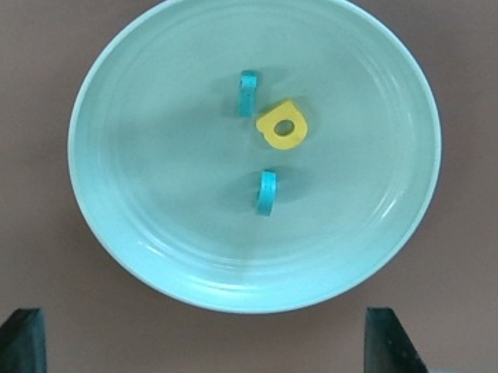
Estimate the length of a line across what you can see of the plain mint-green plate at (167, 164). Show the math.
Actual size ≈ 19.5 cm
Edges: (69, 146), (439, 146)
Size in pixels = 439 − 69 = 370 px
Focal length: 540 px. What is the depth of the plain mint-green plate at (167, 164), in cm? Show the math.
Distance = focal length × actual size ÷ size in pixels = 540 × 19.5 ÷ 370 = 28.5 cm
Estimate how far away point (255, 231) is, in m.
0.327
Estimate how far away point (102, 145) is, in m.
0.295
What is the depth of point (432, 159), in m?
0.290
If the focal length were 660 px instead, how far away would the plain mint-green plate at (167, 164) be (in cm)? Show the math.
Distance = focal length × actual size ÷ size in pixels = 660 × 19.5 ÷ 370 = 34.8 cm
